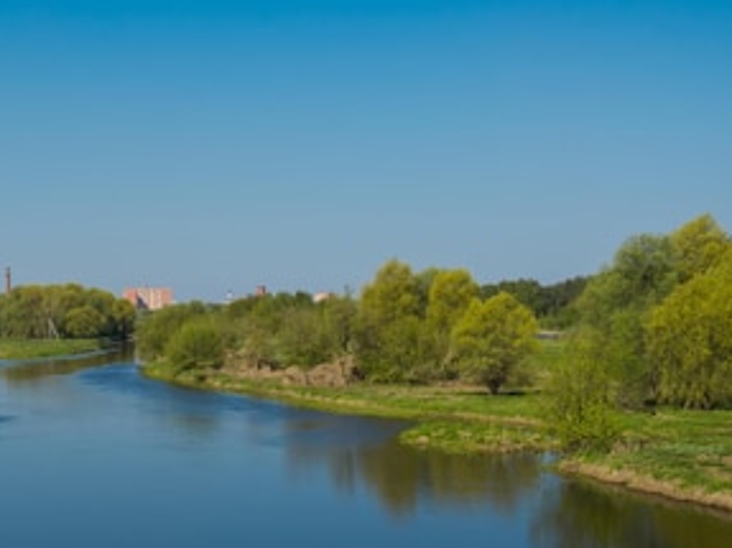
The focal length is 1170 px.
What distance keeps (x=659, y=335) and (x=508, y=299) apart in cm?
1576

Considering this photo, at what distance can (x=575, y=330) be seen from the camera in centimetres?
6855

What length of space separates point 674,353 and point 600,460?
1765 centimetres

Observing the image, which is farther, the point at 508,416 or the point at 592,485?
the point at 508,416

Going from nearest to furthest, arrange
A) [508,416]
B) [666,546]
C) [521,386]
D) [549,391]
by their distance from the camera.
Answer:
[666,546] < [549,391] < [508,416] < [521,386]

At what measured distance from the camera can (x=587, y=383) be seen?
47.5 metres

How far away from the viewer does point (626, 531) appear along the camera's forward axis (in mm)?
35764

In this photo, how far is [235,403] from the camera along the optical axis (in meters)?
75.1

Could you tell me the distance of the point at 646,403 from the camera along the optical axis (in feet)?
210

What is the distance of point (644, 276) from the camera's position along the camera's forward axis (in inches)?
2894

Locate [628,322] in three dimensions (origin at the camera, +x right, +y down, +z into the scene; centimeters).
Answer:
(1338, 247, 6329)

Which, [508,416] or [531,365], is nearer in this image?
[508,416]

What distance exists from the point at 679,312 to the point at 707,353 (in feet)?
7.99

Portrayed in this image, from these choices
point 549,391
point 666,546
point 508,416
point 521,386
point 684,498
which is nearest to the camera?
point 666,546

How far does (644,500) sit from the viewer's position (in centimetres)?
4048

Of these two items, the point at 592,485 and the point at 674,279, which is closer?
the point at 592,485

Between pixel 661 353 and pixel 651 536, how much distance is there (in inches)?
1100

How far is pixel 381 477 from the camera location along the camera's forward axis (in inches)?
1773

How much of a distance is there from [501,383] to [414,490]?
34.0 metres

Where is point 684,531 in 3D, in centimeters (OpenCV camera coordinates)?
(909, 745, 3591)

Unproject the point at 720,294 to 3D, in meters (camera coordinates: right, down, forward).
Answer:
(17.71, 0.98, 62.58)

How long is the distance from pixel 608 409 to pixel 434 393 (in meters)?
27.8

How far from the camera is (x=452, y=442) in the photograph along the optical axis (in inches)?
2131
